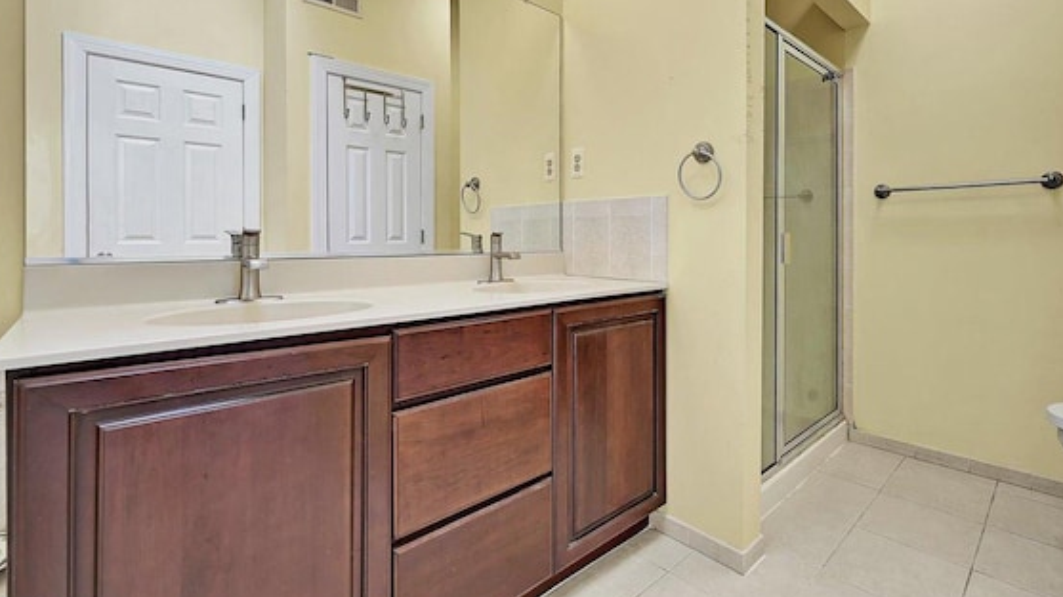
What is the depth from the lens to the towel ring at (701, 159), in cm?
161.5
